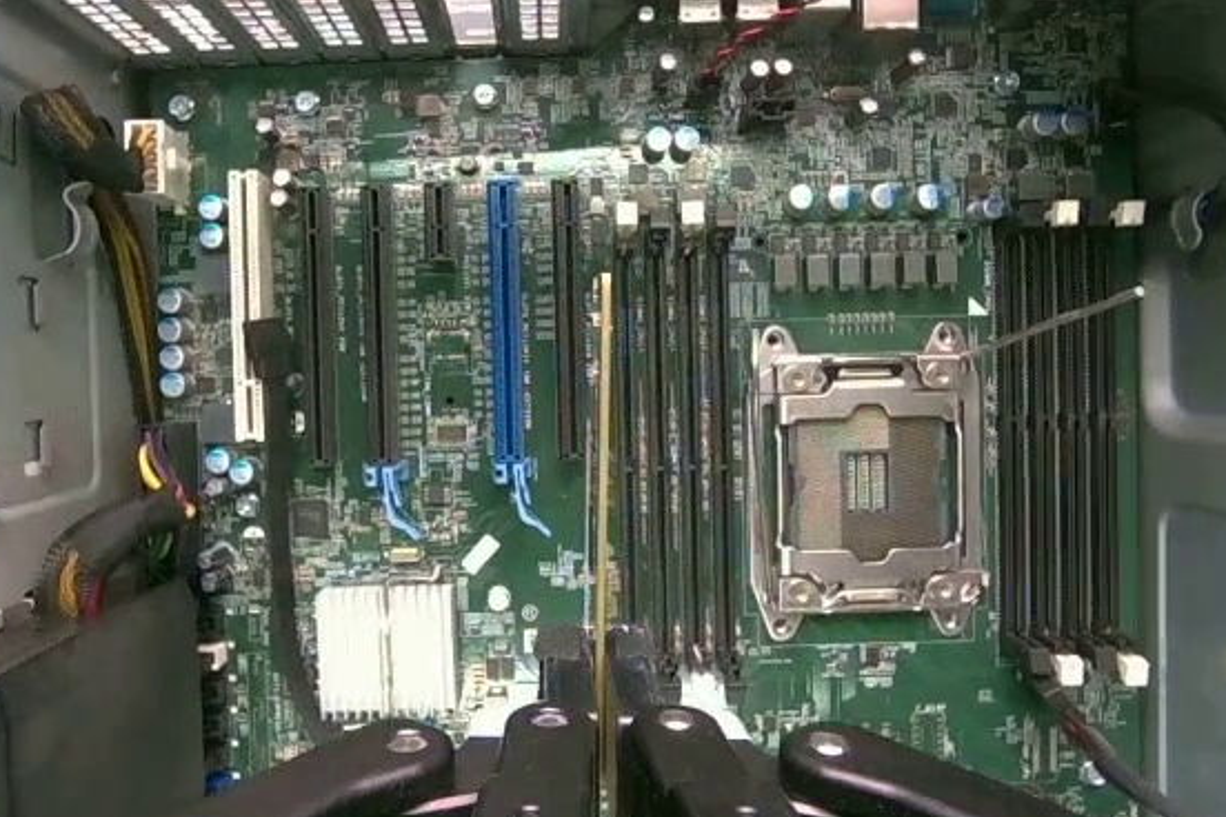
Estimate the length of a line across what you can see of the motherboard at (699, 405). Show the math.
Actual size ≈ 31.8 cm
Edge pixels: (169, 413), (1135, 399)
Apparent size = √((1135 − 169)² + (413 − 399)²) = 966 px
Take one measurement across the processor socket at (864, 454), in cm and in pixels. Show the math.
Actual size ≈ 8.3 cm
Edge pixels: (862, 353), (869, 611)
Apparent size = √((869 − 862)² + (611 − 353)²) = 258 px
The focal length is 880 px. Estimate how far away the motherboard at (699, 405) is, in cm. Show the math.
Depth = focal length × actual size ÷ apparent size = 880 × 31.8 ÷ 966 = 29.0 cm
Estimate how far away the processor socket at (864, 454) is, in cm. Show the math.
Depth = focal length × actual size ÷ apparent size = 880 × 8.3 ÷ 258 = 28.3 cm
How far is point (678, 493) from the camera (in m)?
0.285
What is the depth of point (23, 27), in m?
0.228
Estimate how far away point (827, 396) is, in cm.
28.1
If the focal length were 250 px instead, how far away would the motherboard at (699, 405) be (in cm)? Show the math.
Depth = focal length × actual size ÷ apparent size = 250 × 31.8 ÷ 966 = 8.2 cm
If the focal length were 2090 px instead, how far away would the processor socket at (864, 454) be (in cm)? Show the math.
Depth = focal length × actual size ÷ apparent size = 2090 × 8.3 ÷ 258 = 67.2 cm
